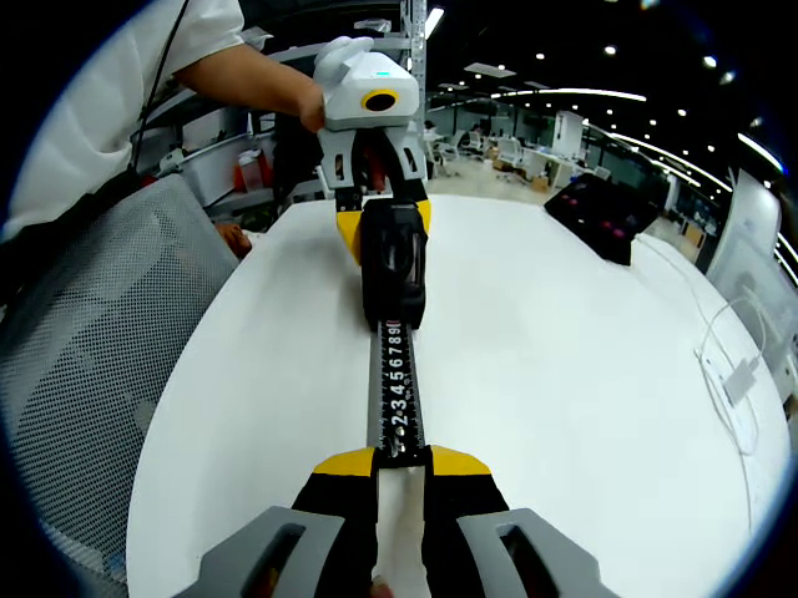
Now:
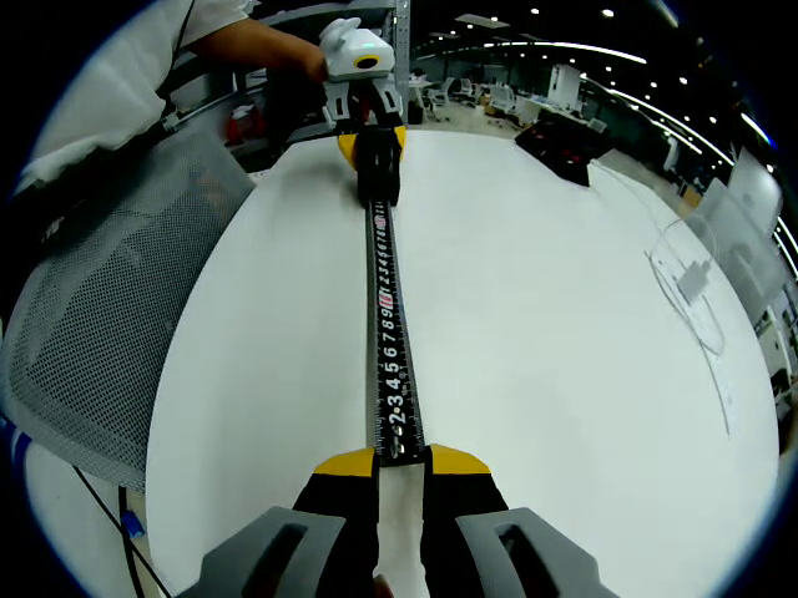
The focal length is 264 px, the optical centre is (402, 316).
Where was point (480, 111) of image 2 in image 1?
[489, 165]
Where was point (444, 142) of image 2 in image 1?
[470, 213]
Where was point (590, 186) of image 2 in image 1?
[631, 264]
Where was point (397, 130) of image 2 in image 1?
[420, 207]
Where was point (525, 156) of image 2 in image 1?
[558, 227]
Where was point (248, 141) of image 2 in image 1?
[253, 191]
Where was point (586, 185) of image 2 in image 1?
[628, 264]
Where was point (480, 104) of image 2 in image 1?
[488, 157]
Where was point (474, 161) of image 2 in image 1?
[509, 243]
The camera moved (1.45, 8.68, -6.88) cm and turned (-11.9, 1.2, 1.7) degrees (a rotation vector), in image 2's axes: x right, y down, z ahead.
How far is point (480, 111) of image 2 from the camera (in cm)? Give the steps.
In image 1: (489, 165)
Lens distortion: too large to triangulate
Estimated depth ≈ 342.1 cm
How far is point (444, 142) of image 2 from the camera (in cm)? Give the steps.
In image 1: (470, 213)
Lens distortion: too large to triangulate
Estimated depth ≈ 41.9 cm
